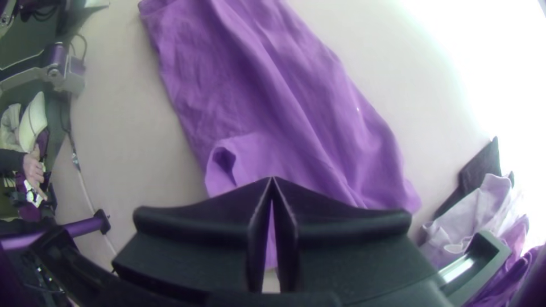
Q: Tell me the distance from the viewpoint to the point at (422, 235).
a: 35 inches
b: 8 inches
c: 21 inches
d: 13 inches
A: b
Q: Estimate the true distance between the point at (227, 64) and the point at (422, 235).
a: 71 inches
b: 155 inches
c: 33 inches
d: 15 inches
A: d
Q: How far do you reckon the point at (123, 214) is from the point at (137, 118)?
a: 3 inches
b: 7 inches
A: b
